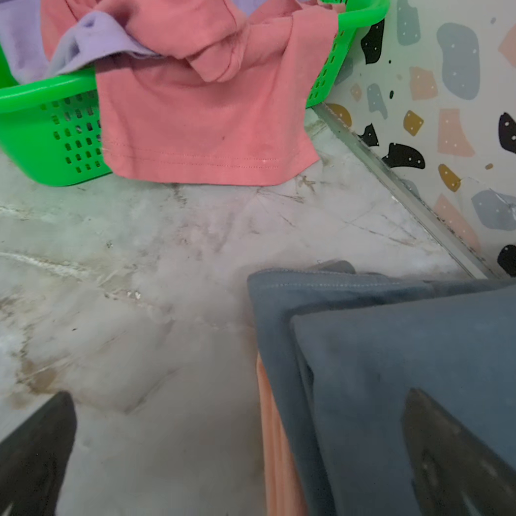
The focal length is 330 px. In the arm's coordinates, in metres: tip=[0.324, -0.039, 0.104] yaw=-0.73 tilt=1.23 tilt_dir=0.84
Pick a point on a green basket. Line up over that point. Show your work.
Green basket: at (38, 119)
Going straight down, the gripper lands at: (238, 464)
Gap right in the image ≈ -0.123 m
Gap up in the image ≈ 0.156 m
Image right, in the arm's axes = (cos(yaw), sin(yaw)) = (cos(-0.73), sin(-0.73)) = (0.745, -0.667)
Image up, in the arm's axes = (-sin(yaw), cos(yaw)) = (0.667, 0.745)
Move = gap right · image right + gap up · image up = -0.123 · (0.745, -0.667) + 0.156 · (0.667, 0.745) = (0.012, 0.198) m
Target = tip + move = (0.324, -0.039) + (0.012, 0.198) = (0.336, 0.159) m
Length of the move = √(0.012² + 0.198²) = 0.198 m
Already lined up (within 0.02 m)? 0.198 ≥ 0.02, so no
